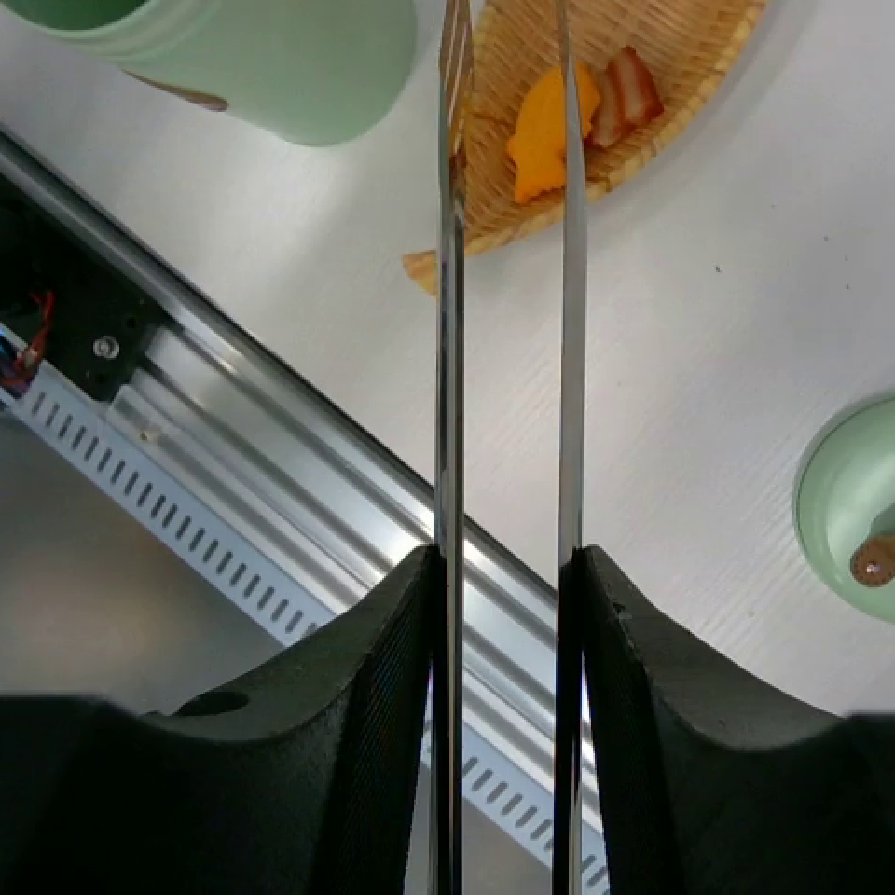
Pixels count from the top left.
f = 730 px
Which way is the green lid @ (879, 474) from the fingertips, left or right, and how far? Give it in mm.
Right 163 millimeters
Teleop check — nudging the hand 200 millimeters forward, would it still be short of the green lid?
No
